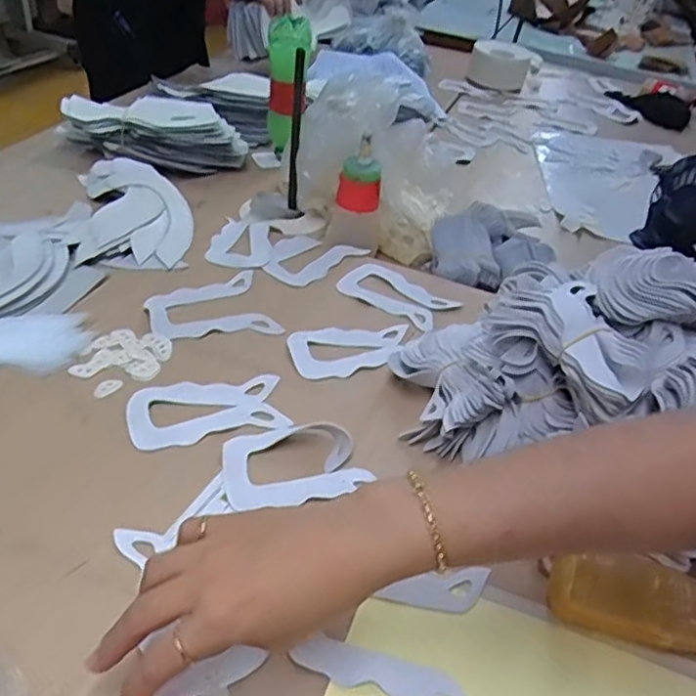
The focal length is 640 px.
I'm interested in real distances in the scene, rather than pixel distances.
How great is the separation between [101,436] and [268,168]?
584 mm

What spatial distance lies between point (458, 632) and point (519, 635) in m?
0.040

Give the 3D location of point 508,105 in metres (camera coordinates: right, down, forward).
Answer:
(0.342, -0.516, 1.349)

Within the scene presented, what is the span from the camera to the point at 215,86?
1.008 meters

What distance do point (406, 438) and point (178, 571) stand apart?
0.787ft

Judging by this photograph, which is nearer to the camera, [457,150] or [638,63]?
[457,150]

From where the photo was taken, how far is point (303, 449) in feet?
1.677

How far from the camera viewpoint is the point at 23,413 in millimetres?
511

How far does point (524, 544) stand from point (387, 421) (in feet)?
0.800

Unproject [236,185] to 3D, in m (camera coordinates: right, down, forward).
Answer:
(-0.163, -0.236, 0.922)

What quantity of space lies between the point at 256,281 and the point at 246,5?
0.696 metres

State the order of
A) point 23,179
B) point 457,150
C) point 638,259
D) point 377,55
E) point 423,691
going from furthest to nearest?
point 377,55 > point 457,150 > point 23,179 > point 638,259 > point 423,691

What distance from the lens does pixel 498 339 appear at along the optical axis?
0.505m

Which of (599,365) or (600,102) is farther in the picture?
(600,102)

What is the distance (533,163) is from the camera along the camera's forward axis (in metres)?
1.126

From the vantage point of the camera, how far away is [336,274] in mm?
720

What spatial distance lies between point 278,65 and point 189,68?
0.441m

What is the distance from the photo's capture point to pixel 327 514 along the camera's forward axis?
1.065 feet

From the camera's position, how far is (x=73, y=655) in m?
0.374

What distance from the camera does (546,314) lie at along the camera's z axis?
47.7 centimetres

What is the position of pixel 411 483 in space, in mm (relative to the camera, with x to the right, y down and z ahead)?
(33, 71, 332)

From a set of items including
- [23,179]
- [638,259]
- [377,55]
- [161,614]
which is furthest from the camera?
[377,55]

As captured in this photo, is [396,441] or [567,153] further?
[567,153]
